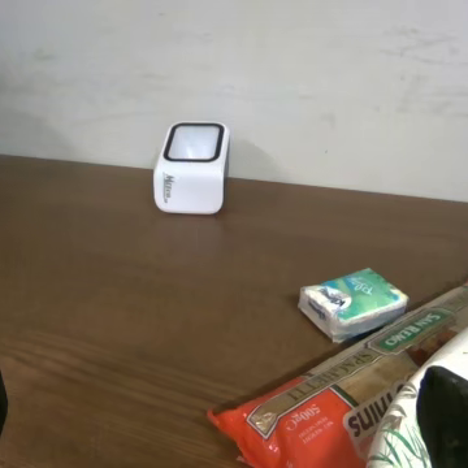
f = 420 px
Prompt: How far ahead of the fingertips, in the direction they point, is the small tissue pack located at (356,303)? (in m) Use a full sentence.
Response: Along where the gripper points, the separation between its tips and the small tissue pack located at (356,303) is 0.215 m.

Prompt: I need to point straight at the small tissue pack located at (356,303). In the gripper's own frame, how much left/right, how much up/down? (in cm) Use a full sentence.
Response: To line the gripper up with the small tissue pack located at (356,303) in its own frame, it should move 11.8 cm to the right and 12.3 cm down.

